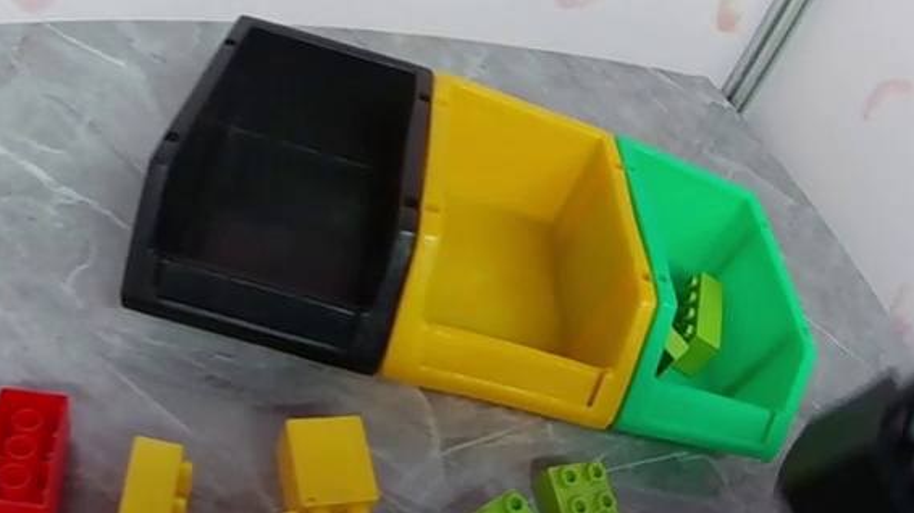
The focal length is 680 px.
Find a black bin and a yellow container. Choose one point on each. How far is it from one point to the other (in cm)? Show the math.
Black bin: at (275, 225), depth ≈ 37.9 cm
Yellow container: at (527, 307), depth ≈ 38.9 cm
Difference in the image plane ≈ 15.2 cm
Depth difference = 38.9 - 37.9 = 1.0 cm
Straight-line distance = sqrt(difference in the image plane^2 + depth difference^2) = sqrt(15.2^2 + 1.0^2) = 15.2 cm
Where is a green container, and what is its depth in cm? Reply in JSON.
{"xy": [701, 221], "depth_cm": 42.9}
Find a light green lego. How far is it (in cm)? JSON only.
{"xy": [575, 500], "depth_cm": 28.6}
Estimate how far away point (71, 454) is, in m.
0.258
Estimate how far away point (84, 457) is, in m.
0.259
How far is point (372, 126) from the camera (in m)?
0.413
